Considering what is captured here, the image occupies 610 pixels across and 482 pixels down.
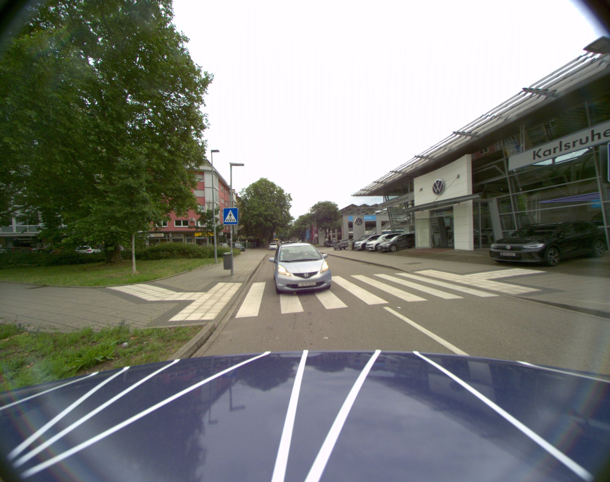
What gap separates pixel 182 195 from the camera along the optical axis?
53.7 ft

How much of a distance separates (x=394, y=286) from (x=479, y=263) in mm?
6678

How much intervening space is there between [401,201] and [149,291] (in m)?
21.6

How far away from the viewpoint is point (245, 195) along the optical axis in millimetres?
51020

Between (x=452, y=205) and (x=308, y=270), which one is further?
(x=452, y=205)

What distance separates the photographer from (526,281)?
22.8 feet

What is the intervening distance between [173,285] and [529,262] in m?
13.9

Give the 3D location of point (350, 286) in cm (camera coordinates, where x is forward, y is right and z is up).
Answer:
(757, 157, -152)

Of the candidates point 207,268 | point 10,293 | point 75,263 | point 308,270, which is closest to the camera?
point 308,270

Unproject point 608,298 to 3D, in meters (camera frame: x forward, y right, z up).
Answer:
(4.95, 6.99, -1.27)

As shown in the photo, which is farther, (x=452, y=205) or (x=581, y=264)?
(x=452, y=205)

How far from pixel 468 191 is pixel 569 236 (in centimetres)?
614

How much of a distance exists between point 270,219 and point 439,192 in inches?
1388

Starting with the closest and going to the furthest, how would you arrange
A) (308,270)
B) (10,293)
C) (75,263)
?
(308,270) < (10,293) < (75,263)

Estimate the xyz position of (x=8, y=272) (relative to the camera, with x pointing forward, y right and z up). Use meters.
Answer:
(14.25, -19.79, -1.92)

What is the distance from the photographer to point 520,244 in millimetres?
8597

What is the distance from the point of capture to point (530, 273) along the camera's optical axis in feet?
25.6

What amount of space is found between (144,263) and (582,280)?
946 inches

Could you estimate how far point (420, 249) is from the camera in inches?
691

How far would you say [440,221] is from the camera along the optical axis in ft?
61.2

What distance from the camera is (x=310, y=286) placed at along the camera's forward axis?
6.20 metres

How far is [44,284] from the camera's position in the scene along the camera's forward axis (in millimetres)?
9082

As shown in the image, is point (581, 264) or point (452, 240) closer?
point (581, 264)
